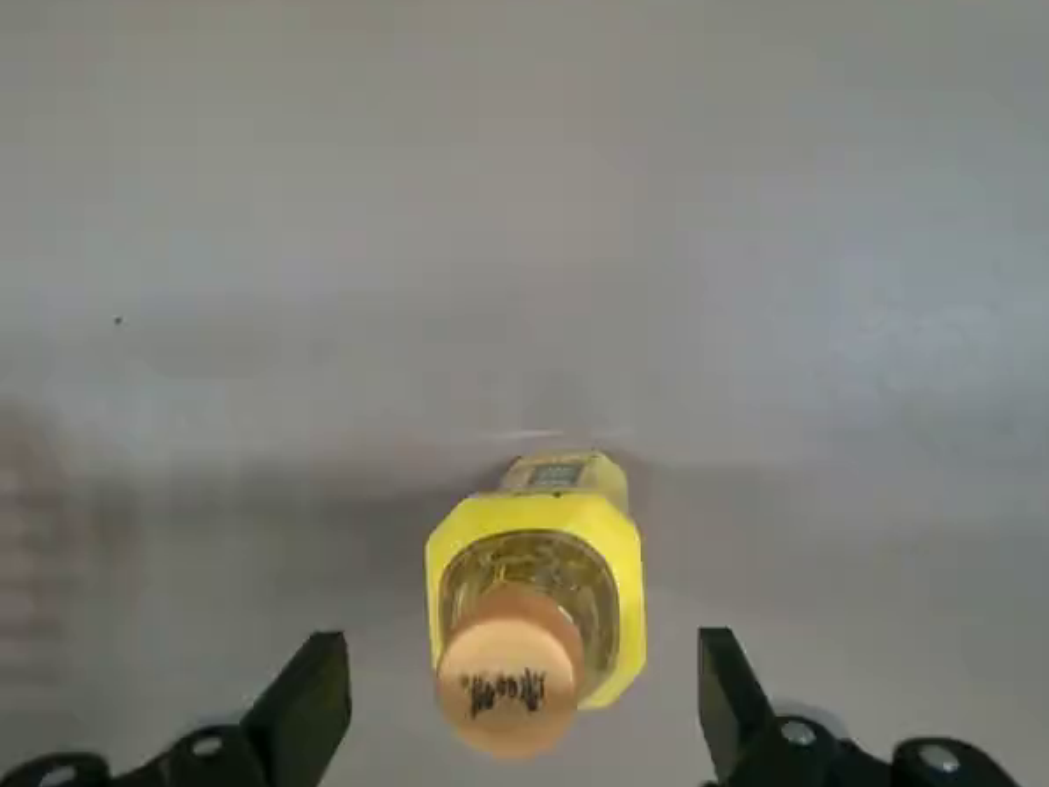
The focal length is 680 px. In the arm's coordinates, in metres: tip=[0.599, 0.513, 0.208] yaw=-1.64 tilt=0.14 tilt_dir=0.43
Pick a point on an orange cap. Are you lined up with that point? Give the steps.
Orange cap: pixel (511, 664)
Where the gripper would land: (528, 641)
Gap right in the image: about 0.000 m
Gap up in the image: about 0.003 m
Image right, in the arm's axes = (cos(yaw), sin(yaw)) = (cos(-1.64), sin(-1.64)) = (-0.069, -0.998)
Image up, in the arm's axes = (-sin(yaw), cos(yaw)) = (0.998, -0.069)
Move = gap right * image right + gap up * image up = 0.000 * (-0.069, -0.998) + 0.003 * (0.998, -0.069) = (0.003, 0.000) m
New position = tip + move = (0.599, 0.513) + (0.003, 0.000) = (0.602, 0.513) m
Length of the move = sqrt(0.003^2 + 0.000^2) = 0.003 m
Lined up (within 0.02 m)? 0.003 < 0.02, so yes
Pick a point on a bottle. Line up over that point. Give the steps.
Bottle: pixel (534, 562)
Where the gripper would land: (528, 641)
Gap right in the image: about 0.001 m
Gap up in the image: about 0.016 m
Image right, in the arm's axes = (cos(yaw), sin(yaw)) = (cos(-1.64), sin(-1.64)) = (-0.069, -0.998)
Image up, in the arm's axes = (-sin(yaw), cos(yaw)) = (0.998, -0.069)
Move = gap right * image right + gap up * image up = 0.001 * (-0.069, -0.998) + 0.016 * (0.998, -0.069) = (0.016, -0.002) m
New position = tip + move = (0.599, 0.513) + (0.016, -0.002) = (0.615, 0.511) m
Length of the move = sqrt(0.016^2 + (-0.002)^2) = 0.016 m
Lined up to begin with (within 0.02 m)? 0.016 < 0.02, so yes
